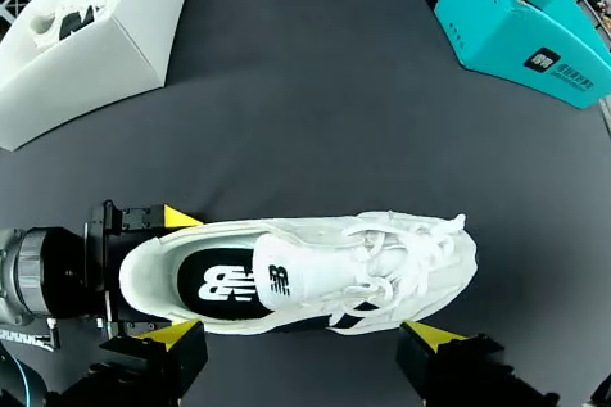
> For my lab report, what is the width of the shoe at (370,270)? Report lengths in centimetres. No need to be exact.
7 cm
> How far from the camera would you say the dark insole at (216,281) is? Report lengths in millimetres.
211 mm
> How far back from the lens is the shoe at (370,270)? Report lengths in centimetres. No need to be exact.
17 cm
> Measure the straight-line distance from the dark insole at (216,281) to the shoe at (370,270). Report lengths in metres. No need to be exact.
0.12 m
